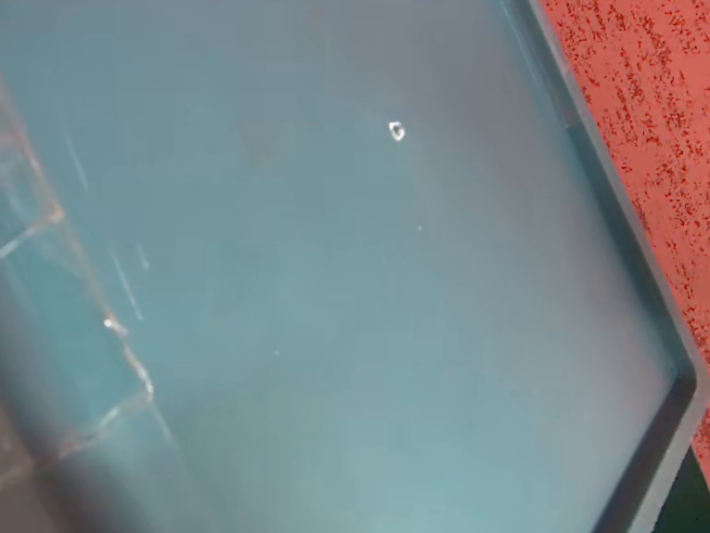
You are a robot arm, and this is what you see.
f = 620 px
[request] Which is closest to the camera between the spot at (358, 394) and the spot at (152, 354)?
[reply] The spot at (152, 354)
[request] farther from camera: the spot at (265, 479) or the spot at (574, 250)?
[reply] The spot at (574, 250)
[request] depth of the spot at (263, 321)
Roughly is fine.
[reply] Roughly 10 centimetres
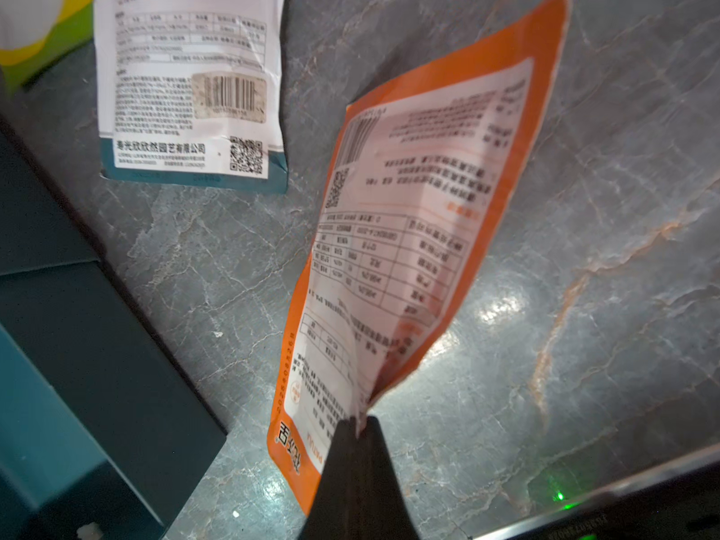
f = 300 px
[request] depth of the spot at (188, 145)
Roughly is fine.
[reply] Roughly 16 centimetres
